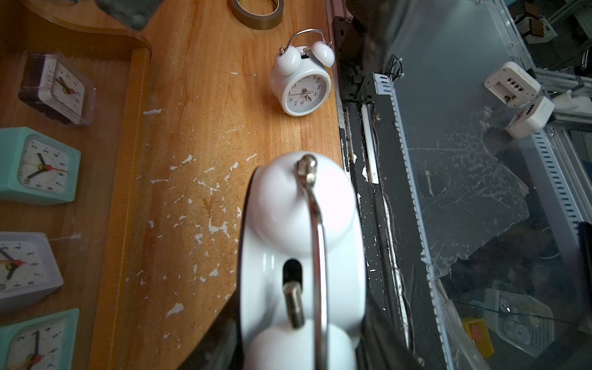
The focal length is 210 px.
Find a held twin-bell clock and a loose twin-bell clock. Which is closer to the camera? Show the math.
Held twin-bell clock: pixel (301, 256), depth ≈ 6.4 cm
Loose twin-bell clock: pixel (301, 83), depth ≈ 29.6 cm
Comparison: 6.4 < 29.6
Closer to the camera: held twin-bell clock
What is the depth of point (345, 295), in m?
0.067
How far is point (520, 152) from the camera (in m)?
0.433
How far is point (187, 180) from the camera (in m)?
0.285
